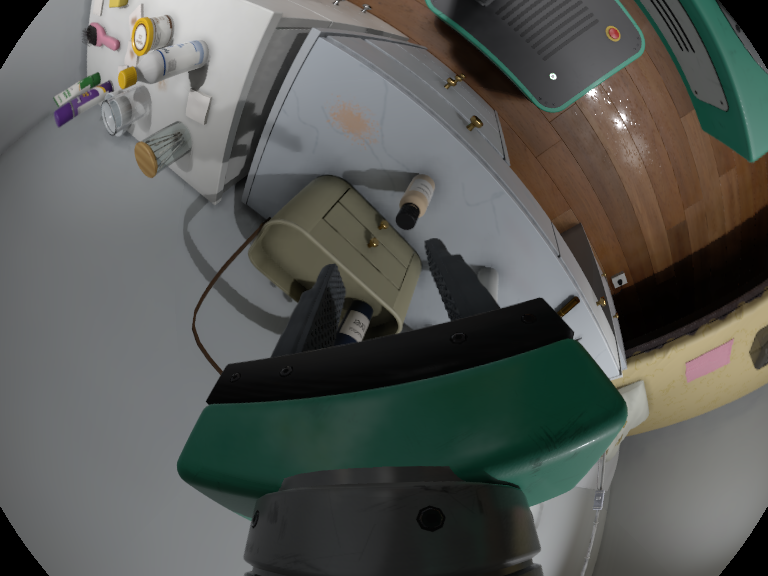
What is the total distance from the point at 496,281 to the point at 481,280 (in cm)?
2.6

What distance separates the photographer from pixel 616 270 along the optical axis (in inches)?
40.59

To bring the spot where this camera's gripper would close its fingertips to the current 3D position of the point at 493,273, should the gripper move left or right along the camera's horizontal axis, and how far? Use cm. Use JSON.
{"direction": "right", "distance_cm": 18.1}

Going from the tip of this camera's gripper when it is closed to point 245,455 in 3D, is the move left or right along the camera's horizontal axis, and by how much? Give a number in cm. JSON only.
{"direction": "left", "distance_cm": 3.1}

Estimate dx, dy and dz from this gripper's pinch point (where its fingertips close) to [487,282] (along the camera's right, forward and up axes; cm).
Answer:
(16.5, 21.7, -0.6)

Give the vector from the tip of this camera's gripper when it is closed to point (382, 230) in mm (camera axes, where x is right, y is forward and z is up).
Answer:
(-2, 223, 75)

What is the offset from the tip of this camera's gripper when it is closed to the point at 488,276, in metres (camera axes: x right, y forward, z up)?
(0.170, 0.225, 0.004)

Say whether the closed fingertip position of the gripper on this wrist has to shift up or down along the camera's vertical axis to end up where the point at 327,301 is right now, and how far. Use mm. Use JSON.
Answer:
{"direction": "down", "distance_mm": 22}

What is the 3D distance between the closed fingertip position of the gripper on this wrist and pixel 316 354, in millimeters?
115

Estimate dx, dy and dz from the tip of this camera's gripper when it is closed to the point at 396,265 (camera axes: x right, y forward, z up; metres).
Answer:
(0.019, 0.220, 0.020)

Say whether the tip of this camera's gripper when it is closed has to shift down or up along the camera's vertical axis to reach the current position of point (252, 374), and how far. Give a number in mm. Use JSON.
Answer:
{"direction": "down", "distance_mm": 42}

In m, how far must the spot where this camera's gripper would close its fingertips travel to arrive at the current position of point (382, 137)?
0.234

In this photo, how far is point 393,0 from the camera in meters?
0.552

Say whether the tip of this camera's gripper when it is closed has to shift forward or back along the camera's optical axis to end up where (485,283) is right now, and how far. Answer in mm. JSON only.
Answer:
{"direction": "forward", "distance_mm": 217}

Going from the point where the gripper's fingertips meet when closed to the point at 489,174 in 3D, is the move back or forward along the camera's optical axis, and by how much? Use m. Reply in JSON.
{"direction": "forward", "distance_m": 0.127}

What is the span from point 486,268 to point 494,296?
5.9 cm

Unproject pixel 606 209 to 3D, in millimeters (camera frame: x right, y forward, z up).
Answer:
(990, 857, 349)

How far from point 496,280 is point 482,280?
0.025 metres

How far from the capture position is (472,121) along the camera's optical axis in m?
0.326

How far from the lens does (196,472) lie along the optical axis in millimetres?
43
